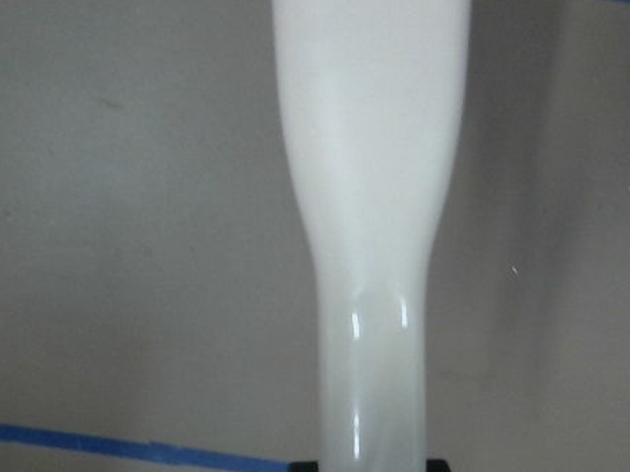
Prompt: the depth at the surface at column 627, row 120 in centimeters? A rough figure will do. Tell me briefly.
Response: About 27 centimetres.

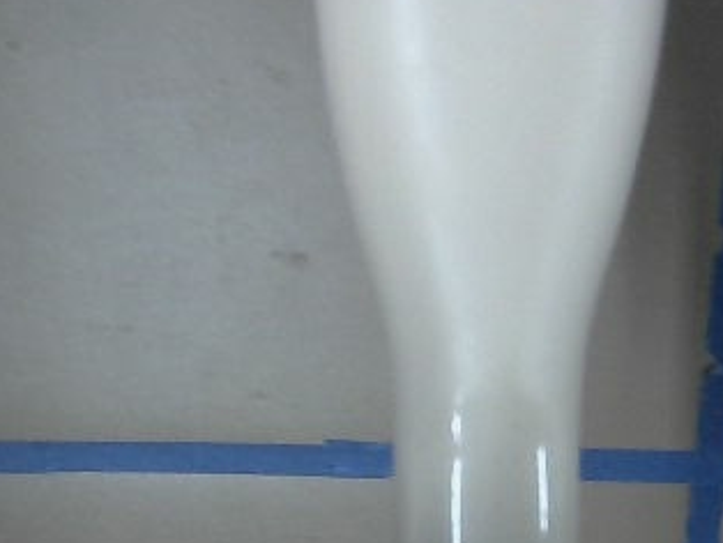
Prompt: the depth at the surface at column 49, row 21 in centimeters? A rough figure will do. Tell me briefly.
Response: About 26 centimetres.

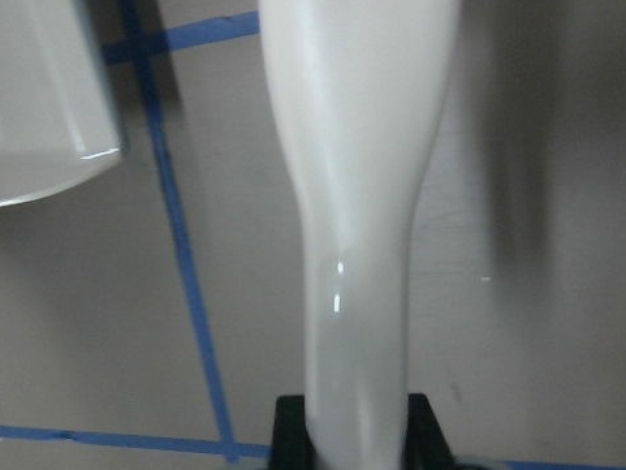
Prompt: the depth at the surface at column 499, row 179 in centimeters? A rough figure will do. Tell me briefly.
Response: About 26 centimetres.

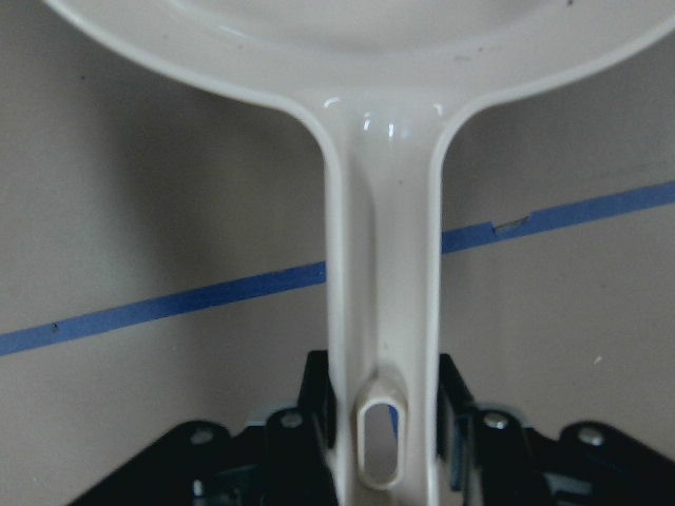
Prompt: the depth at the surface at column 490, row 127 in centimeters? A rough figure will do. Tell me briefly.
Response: About 19 centimetres.

